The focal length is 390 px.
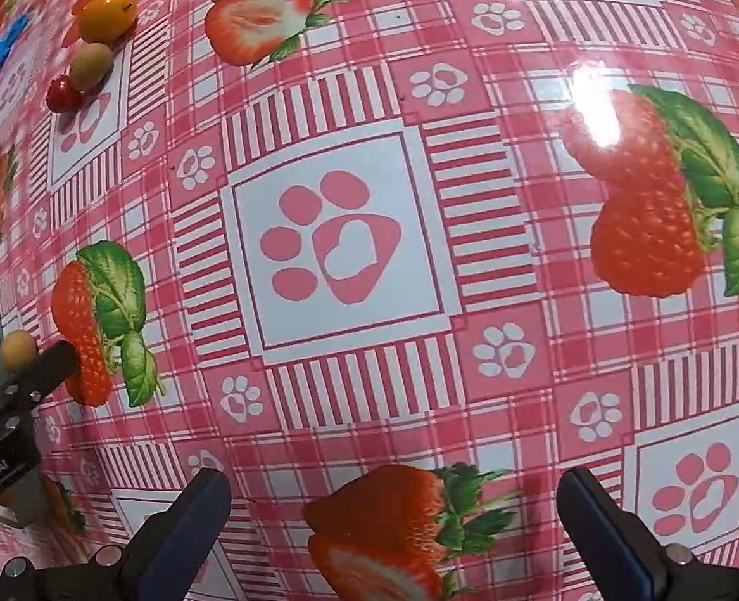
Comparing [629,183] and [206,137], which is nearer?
[629,183]

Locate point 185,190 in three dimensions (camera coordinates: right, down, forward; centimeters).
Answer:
(-8.8, -5.5, 16.7)

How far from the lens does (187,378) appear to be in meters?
0.172

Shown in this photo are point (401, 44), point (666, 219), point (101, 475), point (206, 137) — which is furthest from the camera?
point (101, 475)

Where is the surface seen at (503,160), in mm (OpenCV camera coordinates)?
(48, -53, 132)

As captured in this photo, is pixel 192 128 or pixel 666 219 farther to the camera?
pixel 192 128

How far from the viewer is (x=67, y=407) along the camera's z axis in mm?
204

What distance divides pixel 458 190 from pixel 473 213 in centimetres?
1.0

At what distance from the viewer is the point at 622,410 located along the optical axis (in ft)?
0.407

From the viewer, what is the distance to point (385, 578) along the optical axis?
0.498 ft

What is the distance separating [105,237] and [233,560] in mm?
198

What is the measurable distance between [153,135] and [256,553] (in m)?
0.230

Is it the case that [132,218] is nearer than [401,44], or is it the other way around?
[401,44]

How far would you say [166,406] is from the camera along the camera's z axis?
177 mm

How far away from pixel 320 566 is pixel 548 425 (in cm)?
13.1

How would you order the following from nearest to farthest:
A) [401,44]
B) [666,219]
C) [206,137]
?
[666,219] → [401,44] → [206,137]

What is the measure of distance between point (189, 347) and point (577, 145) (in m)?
0.187

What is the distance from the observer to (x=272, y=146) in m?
0.154

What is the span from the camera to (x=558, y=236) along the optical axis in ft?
0.423

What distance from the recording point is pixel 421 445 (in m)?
0.145

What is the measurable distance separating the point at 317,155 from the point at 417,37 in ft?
0.219

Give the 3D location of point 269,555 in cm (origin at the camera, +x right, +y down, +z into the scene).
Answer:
(-5.5, 13.1, 16.8)

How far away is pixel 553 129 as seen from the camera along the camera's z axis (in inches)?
4.99
